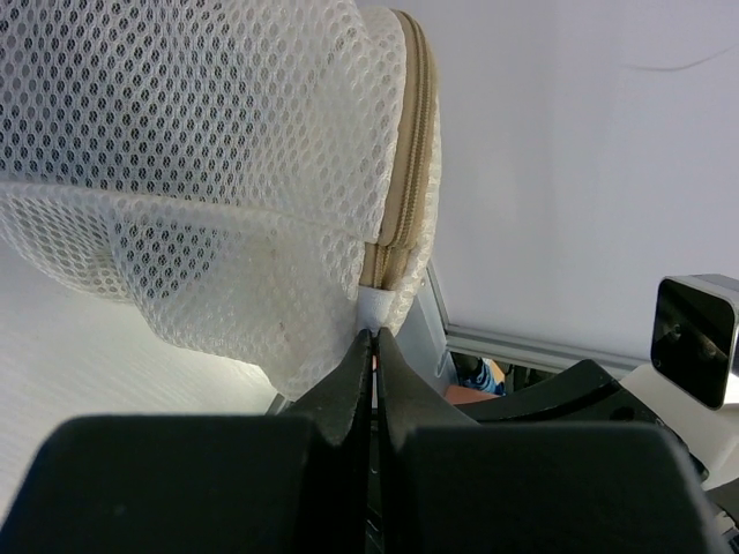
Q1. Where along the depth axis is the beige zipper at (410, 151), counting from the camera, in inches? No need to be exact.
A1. ~5 inches

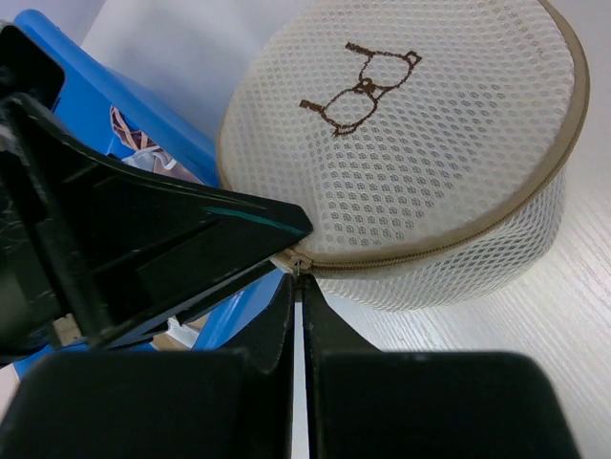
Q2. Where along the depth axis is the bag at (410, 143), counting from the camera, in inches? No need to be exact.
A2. ~6 inches

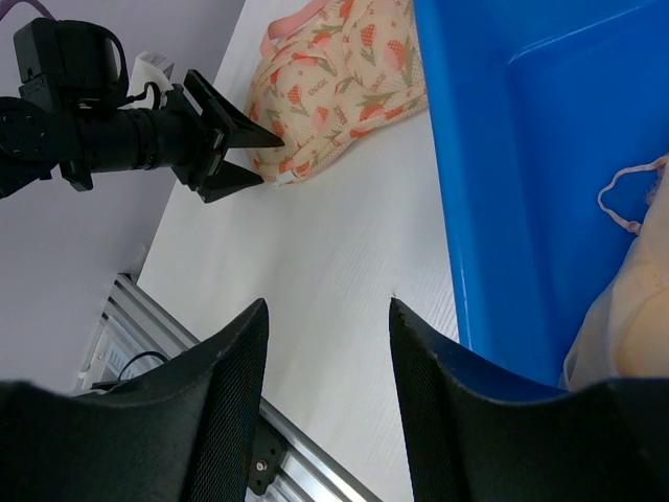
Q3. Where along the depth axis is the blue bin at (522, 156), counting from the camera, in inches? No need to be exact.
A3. ~14 inches

